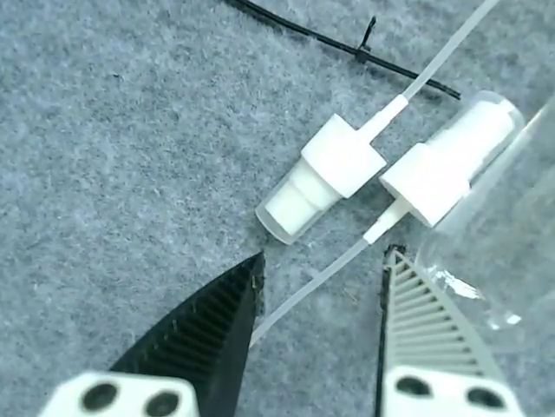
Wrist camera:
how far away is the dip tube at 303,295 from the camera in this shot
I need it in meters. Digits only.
0.148
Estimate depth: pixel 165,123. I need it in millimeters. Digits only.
141
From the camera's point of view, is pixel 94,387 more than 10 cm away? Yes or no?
no
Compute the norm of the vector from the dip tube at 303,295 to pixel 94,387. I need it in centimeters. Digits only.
8.5
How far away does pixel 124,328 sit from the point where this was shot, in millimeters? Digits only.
156
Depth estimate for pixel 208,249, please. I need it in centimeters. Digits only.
14.8
